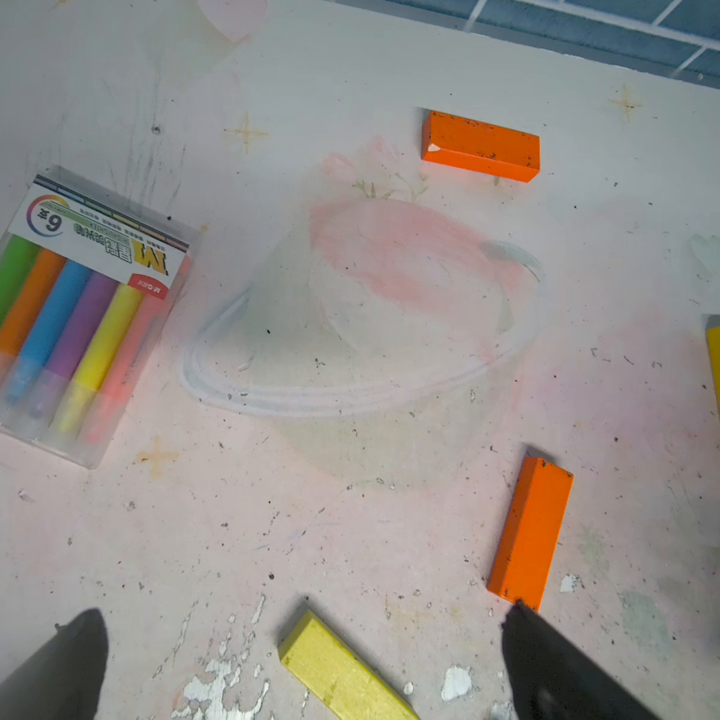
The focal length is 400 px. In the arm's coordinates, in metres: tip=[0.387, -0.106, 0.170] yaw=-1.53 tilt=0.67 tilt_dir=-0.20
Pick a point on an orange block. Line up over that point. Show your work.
Orange block: at (526, 551)
Going straight down, the gripper lands at: (256, 515)
Offset right in the picture ≈ 0.172 m
Offset up in the picture ≈ -0.023 m
Picture right, in the arm's axes = (cos(yaw), sin(yaw)) = (cos(-1.53), sin(-1.53)) = (0.041, -0.999)
Picture up, in the arm's axes = (-sin(yaw), cos(yaw)) = (0.999, 0.041)
Move = offset right · picture right + offset up · picture up = 0.172 · (0.041, -0.999) + (-0.023) · (0.999, 0.041) = (-0.016, -0.173) m
Goal = tip + move = (0.387, -0.106) + (-0.016, -0.173) = (0.371, -0.279) m
Length of the move = √((-0.016)² + (-0.173)²) = 0.174 m
Already lined up (within 0.02 m)? 0.174 ≥ 0.02, so no
